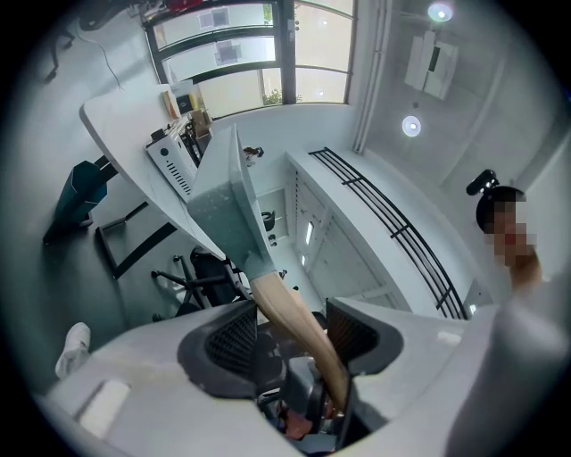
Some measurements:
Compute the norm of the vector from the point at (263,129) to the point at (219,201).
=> 3.31 m
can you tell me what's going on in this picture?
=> it's a fisheye view of a bright white office-like room with desks, chairs, big windows and a long tan wooden-looking piece by the gripper.
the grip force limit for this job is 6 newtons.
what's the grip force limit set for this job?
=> the grip force limit is 6 newtons.
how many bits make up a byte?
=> eight bits
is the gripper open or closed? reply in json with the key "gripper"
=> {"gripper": "open"}
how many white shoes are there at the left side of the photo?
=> there's one white shoe there.
